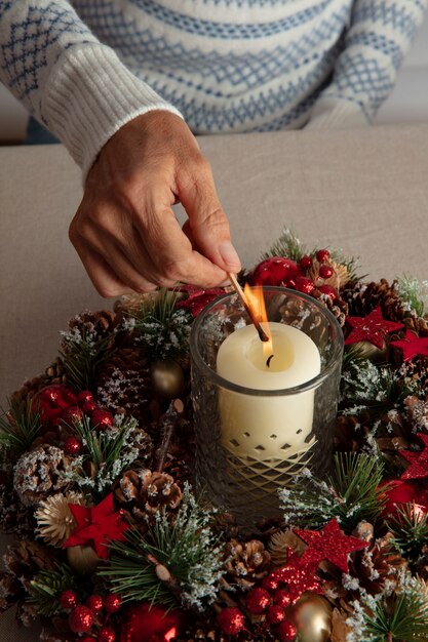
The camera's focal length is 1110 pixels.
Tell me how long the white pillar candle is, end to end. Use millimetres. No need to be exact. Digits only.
92

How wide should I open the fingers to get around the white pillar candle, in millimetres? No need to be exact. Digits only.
62

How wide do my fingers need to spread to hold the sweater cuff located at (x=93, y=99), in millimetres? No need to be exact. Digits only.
82

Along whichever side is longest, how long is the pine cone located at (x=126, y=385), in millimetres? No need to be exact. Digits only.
59

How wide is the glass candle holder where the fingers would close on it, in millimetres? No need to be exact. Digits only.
99

